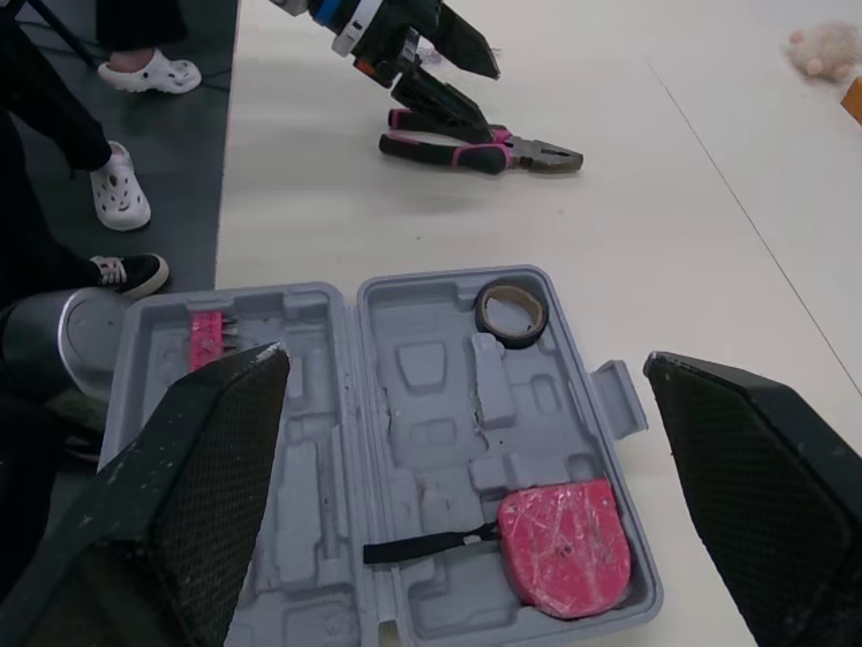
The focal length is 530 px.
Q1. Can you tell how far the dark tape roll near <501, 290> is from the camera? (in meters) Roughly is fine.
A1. 0.33 meters

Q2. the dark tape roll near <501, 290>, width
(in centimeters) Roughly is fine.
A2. 4 centimeters

